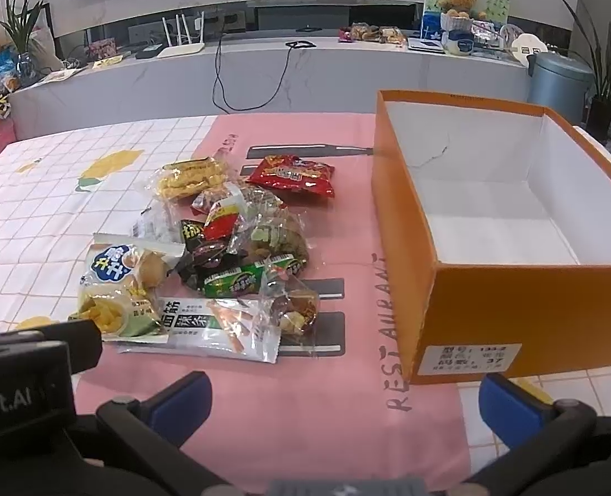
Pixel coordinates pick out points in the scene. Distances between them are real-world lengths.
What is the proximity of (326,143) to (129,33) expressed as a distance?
5.501 feet

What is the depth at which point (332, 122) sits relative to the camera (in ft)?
2.11

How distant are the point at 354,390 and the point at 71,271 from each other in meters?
0.32

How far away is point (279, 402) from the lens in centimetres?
28.0

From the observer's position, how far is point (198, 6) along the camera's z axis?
1602 millimetres

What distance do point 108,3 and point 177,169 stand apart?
5.819 ft

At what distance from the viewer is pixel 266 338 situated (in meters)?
0.31

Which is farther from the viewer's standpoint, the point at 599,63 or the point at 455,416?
the point at 599,63

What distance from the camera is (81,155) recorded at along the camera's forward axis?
624 mm

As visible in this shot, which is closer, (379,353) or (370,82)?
(379,353)

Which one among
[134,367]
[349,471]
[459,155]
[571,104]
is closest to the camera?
[349,471]

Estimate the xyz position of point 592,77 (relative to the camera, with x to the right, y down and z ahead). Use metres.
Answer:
(1.051, -0.671, 1.192)

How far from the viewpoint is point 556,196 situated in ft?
1.33

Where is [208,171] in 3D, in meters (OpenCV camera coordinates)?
(-0.109, -0.085, 0.448)

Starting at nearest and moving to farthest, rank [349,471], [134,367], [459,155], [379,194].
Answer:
[349,471] → [134,367] → [379,194] → [459,155]

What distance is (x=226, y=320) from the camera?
316 millimetres

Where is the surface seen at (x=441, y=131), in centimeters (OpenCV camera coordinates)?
(15.3, -13.6, 44.8)

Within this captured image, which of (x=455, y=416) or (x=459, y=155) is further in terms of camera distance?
(x=459, y=155)

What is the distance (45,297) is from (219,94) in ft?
4.65

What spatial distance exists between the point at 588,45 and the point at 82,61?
95.40 inches

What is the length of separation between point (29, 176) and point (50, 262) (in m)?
0.29

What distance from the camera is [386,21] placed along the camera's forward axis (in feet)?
5.29

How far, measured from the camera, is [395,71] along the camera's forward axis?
58.78 inches
